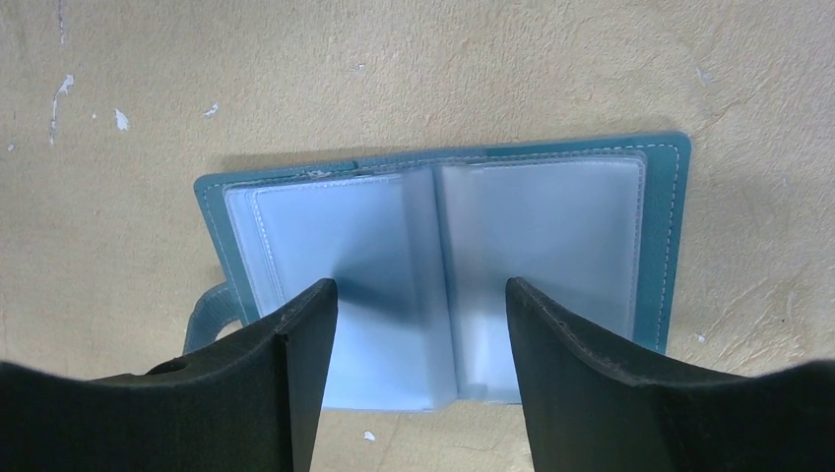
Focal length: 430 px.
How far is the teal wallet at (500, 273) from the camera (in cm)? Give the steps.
Actual size ≈ 16.3 cm
Endpoints: (230, 296), (675, 259)
Size in pixels = √((675 − 230)² + (296 − 259)²) = 447 px
Depth = focal length × actual size ÷ size in pixels = 430 × 16.3 ÷ 447 = 15.7 cm
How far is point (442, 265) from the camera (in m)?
0.15
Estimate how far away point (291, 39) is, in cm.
13.3
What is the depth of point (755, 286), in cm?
14.2
